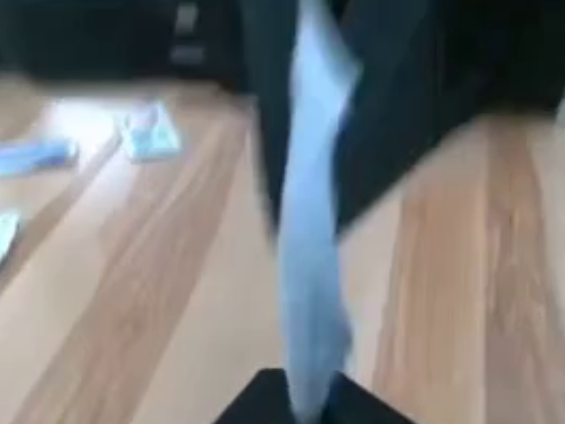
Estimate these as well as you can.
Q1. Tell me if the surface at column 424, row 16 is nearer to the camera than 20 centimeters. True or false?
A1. true

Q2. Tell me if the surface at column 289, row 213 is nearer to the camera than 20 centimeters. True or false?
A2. true

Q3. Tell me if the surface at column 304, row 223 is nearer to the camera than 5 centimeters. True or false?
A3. false

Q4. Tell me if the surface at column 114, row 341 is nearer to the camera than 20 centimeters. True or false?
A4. false

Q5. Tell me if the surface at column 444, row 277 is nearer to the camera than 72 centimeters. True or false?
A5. true

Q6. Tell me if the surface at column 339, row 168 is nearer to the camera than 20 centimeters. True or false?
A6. true

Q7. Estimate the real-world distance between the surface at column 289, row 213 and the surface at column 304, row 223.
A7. approx. 0.3 centimeters

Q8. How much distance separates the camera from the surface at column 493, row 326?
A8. approx. 30.2 centimeters

